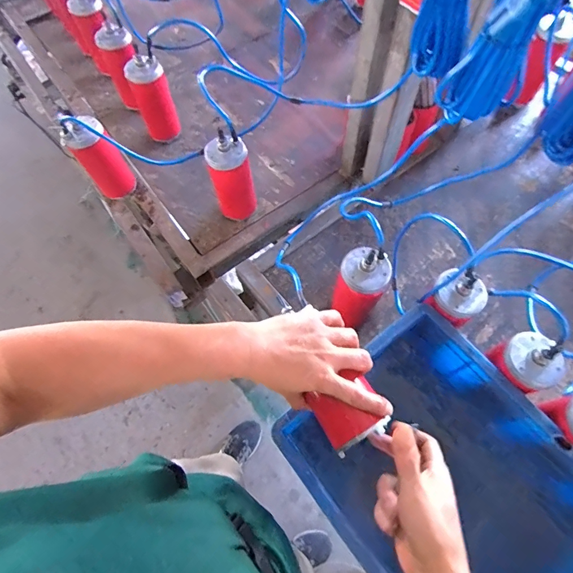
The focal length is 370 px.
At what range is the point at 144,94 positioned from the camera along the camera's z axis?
0.779m

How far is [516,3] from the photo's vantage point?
0.941 feet

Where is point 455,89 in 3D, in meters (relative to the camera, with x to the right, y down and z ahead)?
(0.204, -0.238, 0.446)

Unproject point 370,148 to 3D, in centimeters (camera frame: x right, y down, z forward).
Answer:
(16.6, -27.2, 73.3)

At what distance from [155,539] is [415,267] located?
2.064ft

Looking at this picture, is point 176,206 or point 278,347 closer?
point 278,347

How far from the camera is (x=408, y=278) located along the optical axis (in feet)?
2.427

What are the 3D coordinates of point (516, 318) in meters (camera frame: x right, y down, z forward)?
(0.435, 0.062, 0.702)

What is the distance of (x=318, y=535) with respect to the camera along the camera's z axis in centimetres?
119.4

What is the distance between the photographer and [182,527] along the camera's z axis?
12.80 inches

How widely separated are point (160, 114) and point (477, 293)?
0.738m

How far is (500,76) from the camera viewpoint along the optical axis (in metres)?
0.403

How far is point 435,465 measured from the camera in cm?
41.6

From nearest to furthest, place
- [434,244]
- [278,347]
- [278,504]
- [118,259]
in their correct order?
[278,347] → [434,244] → [278,504] → [118,259]

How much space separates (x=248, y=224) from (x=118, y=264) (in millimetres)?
1235

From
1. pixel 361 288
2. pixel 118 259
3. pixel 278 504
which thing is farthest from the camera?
pixel 118 259

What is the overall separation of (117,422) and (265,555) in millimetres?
1164

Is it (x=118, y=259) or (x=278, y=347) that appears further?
(x=118, y=259)

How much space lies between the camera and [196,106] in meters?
0.932

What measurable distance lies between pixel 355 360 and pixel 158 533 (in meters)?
0.251

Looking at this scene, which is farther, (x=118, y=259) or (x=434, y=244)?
(x=118, y=259)

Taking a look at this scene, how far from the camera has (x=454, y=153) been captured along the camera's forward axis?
85.0 centimetres

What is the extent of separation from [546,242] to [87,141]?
0.918 metres
